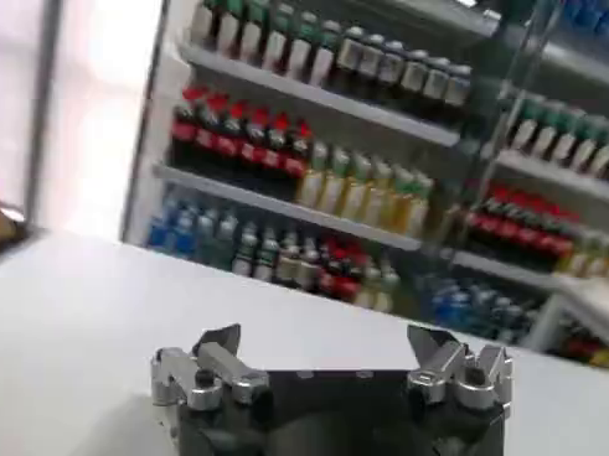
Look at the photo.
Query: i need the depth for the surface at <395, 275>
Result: 1.431 meters
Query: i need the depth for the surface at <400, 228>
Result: 1.368 meters
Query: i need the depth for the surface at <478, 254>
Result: 1.393 meters
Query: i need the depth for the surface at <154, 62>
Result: 1.075 meters
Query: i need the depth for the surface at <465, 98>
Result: 1.311 meters
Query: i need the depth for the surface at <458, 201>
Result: 1.225 meters
